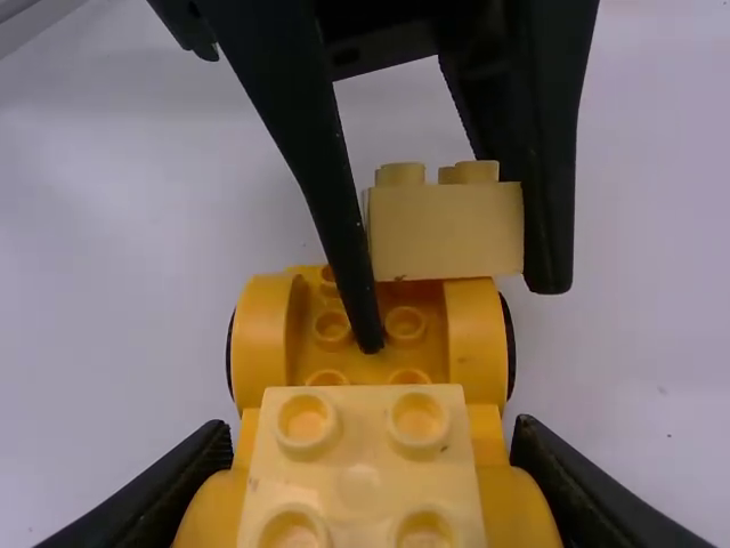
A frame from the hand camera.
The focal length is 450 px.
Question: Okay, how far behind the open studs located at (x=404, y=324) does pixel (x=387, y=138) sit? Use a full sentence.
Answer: The additional distance from the camera to pixel (x=387, y=138), beyond the open studs located at (x=404, y=324), is 0.102 m.

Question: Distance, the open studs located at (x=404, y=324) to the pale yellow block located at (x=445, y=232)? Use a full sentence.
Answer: The segment joining the open studs located at (x=404, y=324) and the pale yellow block located at (x=445, y=232) has a length of 0.022 m.

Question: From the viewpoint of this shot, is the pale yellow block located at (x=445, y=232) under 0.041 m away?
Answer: Nope

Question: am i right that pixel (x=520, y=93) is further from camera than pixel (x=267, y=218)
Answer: Nope

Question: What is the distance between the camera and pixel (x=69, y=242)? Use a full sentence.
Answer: Relative to the camera, pixel (x=69, y=242) sits at a depth of 0.165 m.

